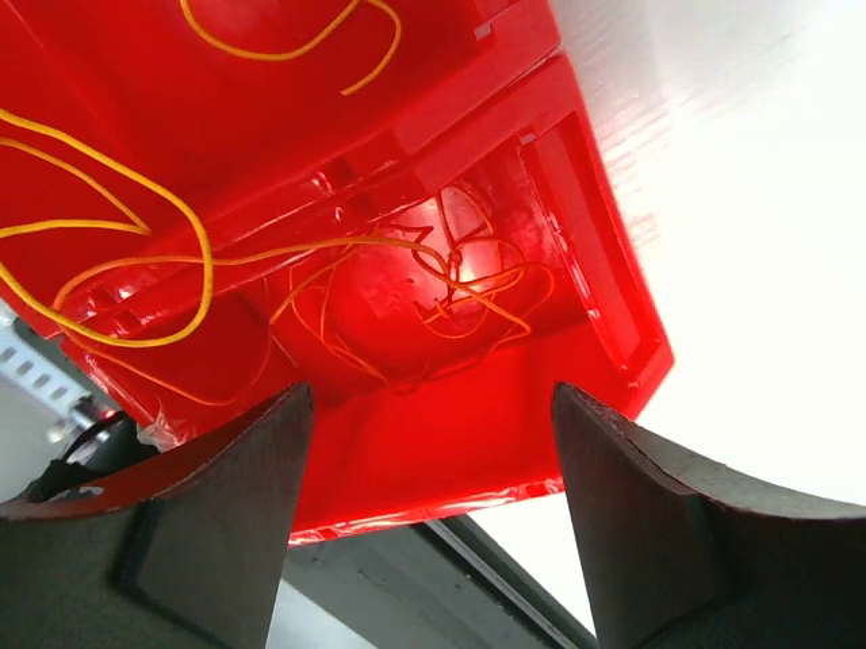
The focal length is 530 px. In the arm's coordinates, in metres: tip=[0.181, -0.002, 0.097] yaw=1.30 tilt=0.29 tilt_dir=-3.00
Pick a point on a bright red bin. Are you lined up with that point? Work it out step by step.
Bright red bin: pixel (458, 445)
Spot straight below the gripper: (455, 264)
Offset right in the picture ~ 0.006 m
Offset up in the picture ~ -0.051 m
Picture right, in the arm's axes = (cos(yaw), sin(yaw)) = (cos(1.30), sin(1.30)) = (0.267, 0.964)
Picture up, in the arm's axes = (-sin(yaw), cos(yaw)) = (-0.964, 0.267)
Move = offset right * picture right + offset up * picture up = 0.006 * (0.267, 0.964) + (-0.051) * (-0.964, 0.267) = (0.051, -0.008) m
Goal = tip + move = (0.181, -0.002) + (0.051, -0.008) = (0.232, -0.010) m
Length of the move = sqrt(0.051**2 + (-0.008)**2) = 0.052 m
Lined up (within 0.02 m)? 0.052 >= 0.02, so no
